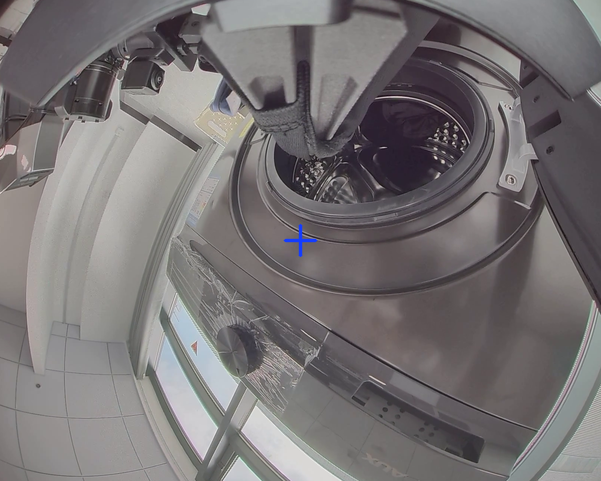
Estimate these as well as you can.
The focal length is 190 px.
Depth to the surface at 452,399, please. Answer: around 89 mm
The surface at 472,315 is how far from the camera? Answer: around 105 mm
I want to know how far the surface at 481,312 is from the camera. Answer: around 102 mm
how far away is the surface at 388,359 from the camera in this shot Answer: around 125 mm
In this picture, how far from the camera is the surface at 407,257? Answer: around 150 mm
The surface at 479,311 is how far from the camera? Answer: around 104 mm
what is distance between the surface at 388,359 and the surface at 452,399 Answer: around 61 mm
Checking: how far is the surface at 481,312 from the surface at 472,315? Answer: around 8 mm
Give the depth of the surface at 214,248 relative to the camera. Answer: around 280 mm
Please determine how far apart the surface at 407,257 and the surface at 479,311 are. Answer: around 72 mm
